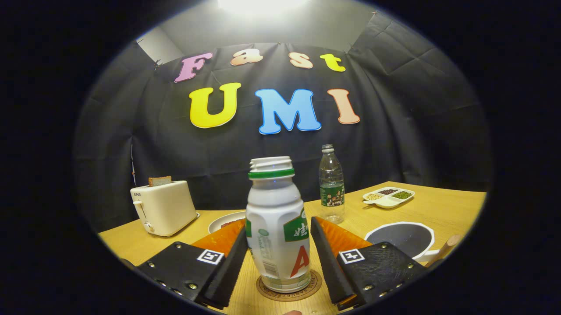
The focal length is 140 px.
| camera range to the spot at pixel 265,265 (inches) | 4 |
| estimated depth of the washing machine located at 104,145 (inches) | Not in the image |
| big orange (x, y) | No big orange visible |
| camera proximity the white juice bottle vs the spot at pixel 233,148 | white juice bottle |
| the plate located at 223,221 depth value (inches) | 11 |
